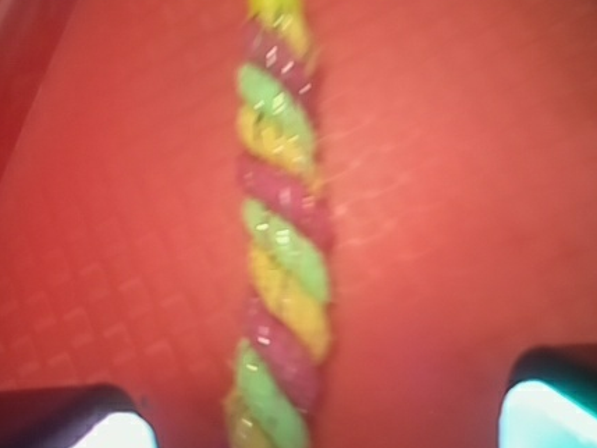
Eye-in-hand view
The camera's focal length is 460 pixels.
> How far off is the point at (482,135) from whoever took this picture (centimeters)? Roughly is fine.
10 cm.
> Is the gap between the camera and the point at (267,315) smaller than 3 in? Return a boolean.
False
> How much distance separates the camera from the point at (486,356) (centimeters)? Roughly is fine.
9 cm.
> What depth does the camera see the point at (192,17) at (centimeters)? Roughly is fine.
11 cm.
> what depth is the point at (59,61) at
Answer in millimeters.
116 mm.
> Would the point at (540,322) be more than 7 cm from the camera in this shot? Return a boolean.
True
